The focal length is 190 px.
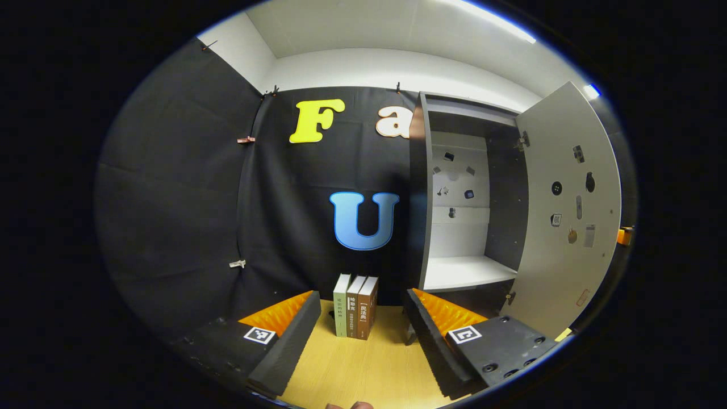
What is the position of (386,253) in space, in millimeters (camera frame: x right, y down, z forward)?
(111, 246, 818)

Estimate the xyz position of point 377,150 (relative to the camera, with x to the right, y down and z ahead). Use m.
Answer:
(0.069, -0.302, 0.823)

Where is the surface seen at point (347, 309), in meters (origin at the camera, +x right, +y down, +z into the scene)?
(-0.048, 0.360, 0.476)

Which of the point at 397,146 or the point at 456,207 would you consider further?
the point at 397,146

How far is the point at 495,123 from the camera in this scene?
1.440ft

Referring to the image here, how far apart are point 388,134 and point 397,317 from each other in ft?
3.216

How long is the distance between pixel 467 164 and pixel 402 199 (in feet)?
1.151

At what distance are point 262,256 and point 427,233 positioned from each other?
75.5 centimetres

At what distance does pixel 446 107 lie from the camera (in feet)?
1.433

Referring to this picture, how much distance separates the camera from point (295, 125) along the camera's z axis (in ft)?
2.638

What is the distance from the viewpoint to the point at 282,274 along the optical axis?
30.61 inches

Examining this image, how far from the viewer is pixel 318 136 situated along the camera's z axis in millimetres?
805

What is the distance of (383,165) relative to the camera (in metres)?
0.822

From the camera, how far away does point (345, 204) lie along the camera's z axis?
810mm

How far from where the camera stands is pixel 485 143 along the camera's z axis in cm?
66.3

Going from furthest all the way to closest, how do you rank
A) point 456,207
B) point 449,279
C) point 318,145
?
1. point 318,145
2. point 456,207
3. point 449,279

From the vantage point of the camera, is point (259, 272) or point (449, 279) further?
point (259, 272)

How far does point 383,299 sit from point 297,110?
1.221m

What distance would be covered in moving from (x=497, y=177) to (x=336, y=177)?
714 mm

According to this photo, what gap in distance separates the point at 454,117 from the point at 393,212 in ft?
1.719

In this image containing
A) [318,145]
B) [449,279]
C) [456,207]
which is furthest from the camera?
[318,145]

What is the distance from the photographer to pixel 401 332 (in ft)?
1.757

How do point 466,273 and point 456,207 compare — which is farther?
point 456,207
